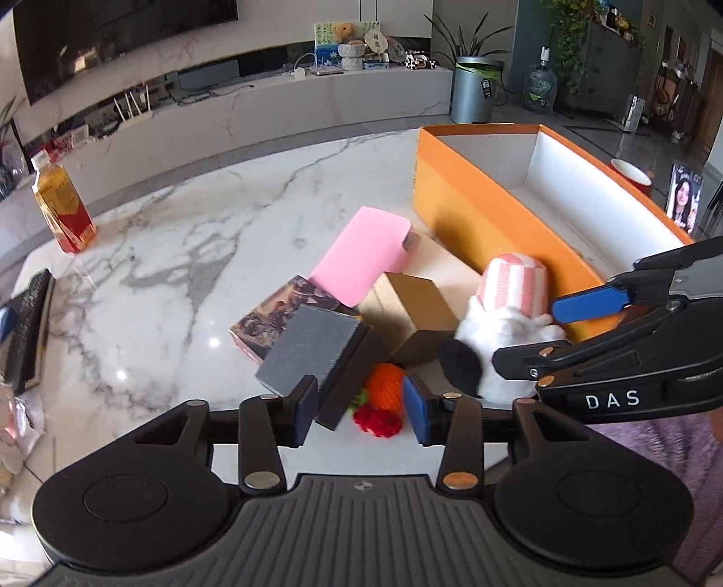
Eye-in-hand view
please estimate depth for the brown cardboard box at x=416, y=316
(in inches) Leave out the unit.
9.6

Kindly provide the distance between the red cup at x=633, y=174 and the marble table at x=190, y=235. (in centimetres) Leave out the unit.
71.0

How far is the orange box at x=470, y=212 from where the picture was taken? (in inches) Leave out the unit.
12.4

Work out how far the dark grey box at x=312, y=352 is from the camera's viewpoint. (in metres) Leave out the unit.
0.220

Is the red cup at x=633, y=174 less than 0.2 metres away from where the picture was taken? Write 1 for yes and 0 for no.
0

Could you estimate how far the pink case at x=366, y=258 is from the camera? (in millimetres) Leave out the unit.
317

